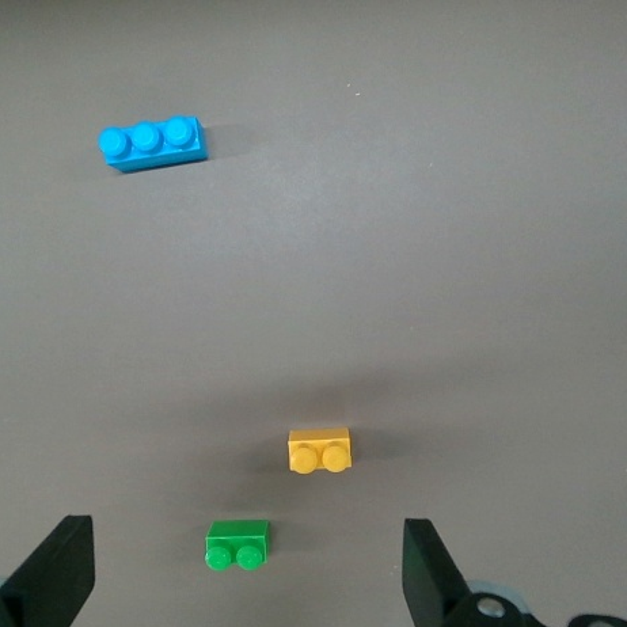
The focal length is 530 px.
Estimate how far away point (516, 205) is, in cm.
52.7
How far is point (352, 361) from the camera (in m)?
0.556
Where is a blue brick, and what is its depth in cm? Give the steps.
Position in the image: (148, 145)
Edge pixels: (102, 152), (204, 136)
Apparent size = sqrt((204 - 102)^2 + (152 - 136)^2) = 103 px
True size ≈ 9.6 cm
Depth = focal length * true size / apparent size = 530 * 9.6 / 103 = 49.4 cm
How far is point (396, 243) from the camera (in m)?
0.537
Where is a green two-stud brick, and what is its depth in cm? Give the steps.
Position in the image: (232, 542)
Edge pixels: (205, 545), (268, 545)
Apparent size = 268 - 205 = 63 px
True size ≈ 6.6 cm
Depth = focal length * true size / apparent size = 530 * 6.6 / 63 = 55.5 cm
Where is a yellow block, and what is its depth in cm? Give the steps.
Position in the image: (314, 448)
Edge pixels: (290, 452), (351, 449)
Apparent size = sqrt((351 - 290)^2 + (452 - 449)^2) = 61 px
True size ≈ 6.2 cm
Depth = focal length * true size / apparent size = 530 * 6.2 / 61 = 53.9 cm
